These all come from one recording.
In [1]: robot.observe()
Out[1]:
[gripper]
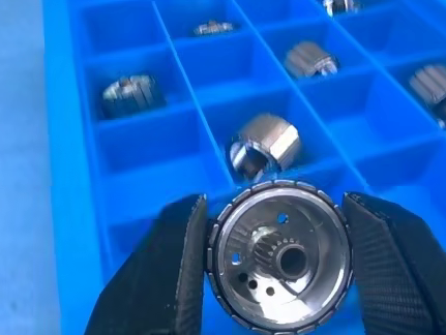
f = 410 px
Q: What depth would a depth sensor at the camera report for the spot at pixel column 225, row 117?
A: 21.8cm.
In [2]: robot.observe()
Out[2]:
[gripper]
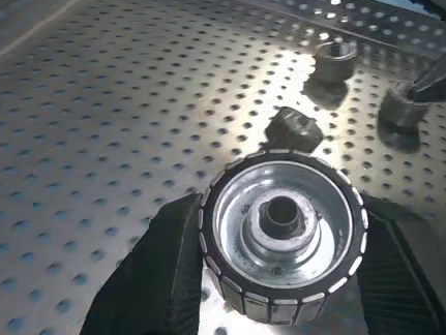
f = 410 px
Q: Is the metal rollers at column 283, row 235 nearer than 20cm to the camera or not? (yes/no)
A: Yes.
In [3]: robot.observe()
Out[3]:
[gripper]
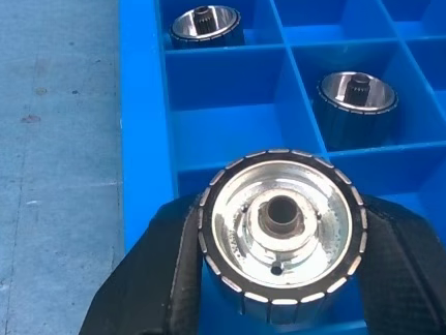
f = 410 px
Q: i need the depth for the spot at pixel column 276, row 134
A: 18.8cm.
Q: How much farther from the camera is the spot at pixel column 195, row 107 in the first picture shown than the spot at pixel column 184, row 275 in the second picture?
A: 13.1cm.
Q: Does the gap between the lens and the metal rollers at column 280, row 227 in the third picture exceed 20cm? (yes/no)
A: No.
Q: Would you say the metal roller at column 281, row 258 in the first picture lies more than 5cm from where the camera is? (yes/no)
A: Yes.
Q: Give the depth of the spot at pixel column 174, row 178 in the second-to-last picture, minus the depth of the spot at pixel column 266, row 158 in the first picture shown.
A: 7.0cm.
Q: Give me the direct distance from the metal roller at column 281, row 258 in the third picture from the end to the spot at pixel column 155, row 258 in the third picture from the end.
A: 4.1cm.
